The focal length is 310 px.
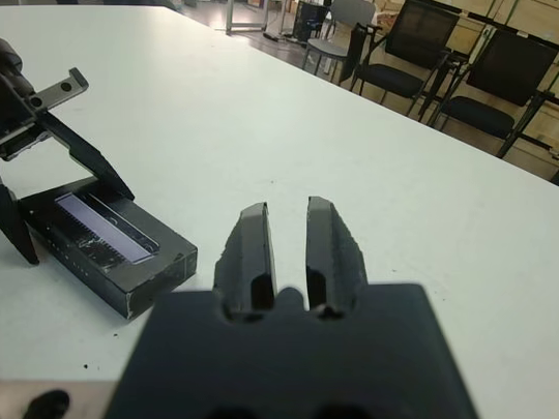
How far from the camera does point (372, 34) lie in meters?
2.103

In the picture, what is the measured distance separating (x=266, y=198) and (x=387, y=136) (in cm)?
29.3

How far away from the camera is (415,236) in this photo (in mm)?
310

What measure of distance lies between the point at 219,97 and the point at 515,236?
444 mm

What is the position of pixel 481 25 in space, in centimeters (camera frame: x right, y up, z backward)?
(136.8, 124.9, -202.7)

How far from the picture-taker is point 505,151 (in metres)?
2.061

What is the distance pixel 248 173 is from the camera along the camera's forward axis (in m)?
0.341

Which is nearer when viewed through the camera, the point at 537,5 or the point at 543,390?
the point at 543,390

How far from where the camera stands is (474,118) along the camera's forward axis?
1847mm

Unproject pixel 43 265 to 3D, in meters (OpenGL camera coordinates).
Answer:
(-0.156, -0.037, -0.211)

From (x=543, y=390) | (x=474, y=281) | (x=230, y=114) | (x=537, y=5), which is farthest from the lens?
(x=537, y=5)

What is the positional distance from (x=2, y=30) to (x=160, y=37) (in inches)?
10.36

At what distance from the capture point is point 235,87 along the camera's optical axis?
20.91 inches

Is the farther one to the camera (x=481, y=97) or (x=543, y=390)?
(x=481, y=97)

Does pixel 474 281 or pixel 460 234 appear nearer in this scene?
pixel 474 281

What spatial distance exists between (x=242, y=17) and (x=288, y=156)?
4.162 m

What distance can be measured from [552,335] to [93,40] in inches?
30.12

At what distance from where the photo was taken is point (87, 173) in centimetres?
29.1

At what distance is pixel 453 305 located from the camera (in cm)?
24.9

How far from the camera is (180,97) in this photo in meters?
0.457

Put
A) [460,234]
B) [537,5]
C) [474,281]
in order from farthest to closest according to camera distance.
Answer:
[537,5], [460,234], [474,281]

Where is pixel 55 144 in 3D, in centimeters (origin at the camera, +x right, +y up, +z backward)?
(-22.1, 6.4, -31.6)

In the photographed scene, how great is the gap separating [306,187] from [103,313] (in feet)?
0.729
